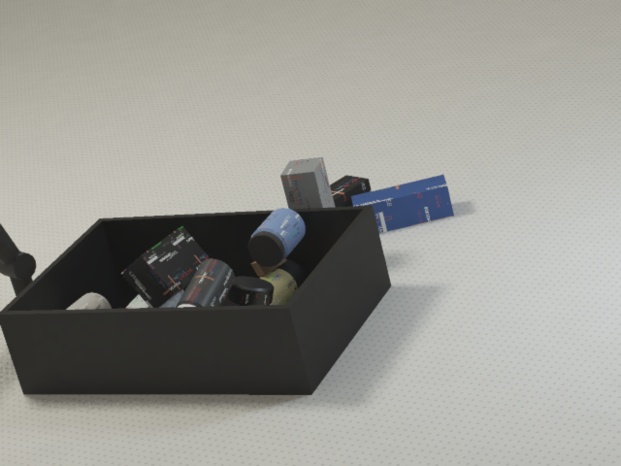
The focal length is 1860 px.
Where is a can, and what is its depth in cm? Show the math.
Pixel: (250, 291)
Opposite edges: (229, 291), (273, 291)
Size in pixels = 273 - 229 = 44 px
Physical size: about 7.9 cm
Depth = focal length * physical size / size in pixels = 1860 * 7.9 / 44 = 334.0 cm
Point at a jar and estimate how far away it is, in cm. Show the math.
Pixel: (209, 284)
Opposite edges: (192, 279), (224, 298)
Size in pixels = sqrt((224 - 192)^2 + (298 - 279)^2) = 37 px
Physical size: about 6.6 cm
Depth = focal length * physical size / size in pixels = 1860 * 6.6 / 37 = 331.8 cm
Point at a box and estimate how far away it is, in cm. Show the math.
Pixel: (408, 203)
Opposite edges: (398, 186), (407, 226)
Size in pixels = sqrt((407 - 398)^2 + (226 - 186)^2) = 41 px
Physical size: about 8.5 cm
Depth = focal length * physical size / size in pixels = 1860 * 8.5 / 41 = 385.6 cm
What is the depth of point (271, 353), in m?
3.210
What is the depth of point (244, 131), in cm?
452.5
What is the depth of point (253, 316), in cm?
318.7
